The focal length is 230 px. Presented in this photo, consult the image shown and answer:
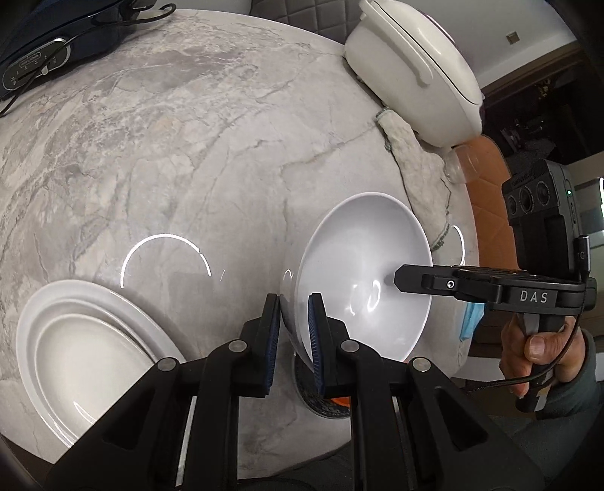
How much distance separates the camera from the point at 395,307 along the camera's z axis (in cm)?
15.1

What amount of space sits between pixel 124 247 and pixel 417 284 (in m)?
0.246

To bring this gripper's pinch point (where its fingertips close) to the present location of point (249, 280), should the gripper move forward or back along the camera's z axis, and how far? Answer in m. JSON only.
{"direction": "forward", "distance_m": 0.097}

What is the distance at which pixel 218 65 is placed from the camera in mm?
255

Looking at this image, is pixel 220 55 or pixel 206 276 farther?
pixel 220 55

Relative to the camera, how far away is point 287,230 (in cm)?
25.5

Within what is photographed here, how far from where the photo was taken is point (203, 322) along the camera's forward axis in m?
0.200

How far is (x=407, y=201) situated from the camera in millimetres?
359

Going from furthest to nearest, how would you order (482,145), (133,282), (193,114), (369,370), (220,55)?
(482,145), (220,55), (193,114), (133,282), (369,370)

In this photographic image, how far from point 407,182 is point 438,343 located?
30.0 cm

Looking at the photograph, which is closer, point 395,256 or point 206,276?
point 395,256

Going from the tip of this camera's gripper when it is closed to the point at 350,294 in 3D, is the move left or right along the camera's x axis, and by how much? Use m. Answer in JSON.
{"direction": "right", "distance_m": 0.037}

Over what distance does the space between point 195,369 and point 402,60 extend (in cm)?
44.3

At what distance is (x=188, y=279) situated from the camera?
20.2cm

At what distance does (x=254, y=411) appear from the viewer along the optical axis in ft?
0.658

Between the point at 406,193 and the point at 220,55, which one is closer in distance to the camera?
the point at 220,55

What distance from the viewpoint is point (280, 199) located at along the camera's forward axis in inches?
10.17

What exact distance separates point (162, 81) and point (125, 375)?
1.141 feet

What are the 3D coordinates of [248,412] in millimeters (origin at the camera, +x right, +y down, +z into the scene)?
(-50, 182, 197)

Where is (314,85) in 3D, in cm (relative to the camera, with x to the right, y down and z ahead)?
(3.2, -25.9, 32.4)

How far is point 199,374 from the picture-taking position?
0.065 meters

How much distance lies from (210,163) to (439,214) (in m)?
0.379

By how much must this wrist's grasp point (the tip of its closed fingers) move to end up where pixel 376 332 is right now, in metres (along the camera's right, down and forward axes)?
(0.058, 0.029, 0.018)

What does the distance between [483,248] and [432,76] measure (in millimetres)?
550

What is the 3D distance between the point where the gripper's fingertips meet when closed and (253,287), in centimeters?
10.6

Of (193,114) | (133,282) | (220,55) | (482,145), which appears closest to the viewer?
(133,282)

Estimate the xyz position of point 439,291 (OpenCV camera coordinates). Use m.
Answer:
(0.090, 0.031, 0.123)
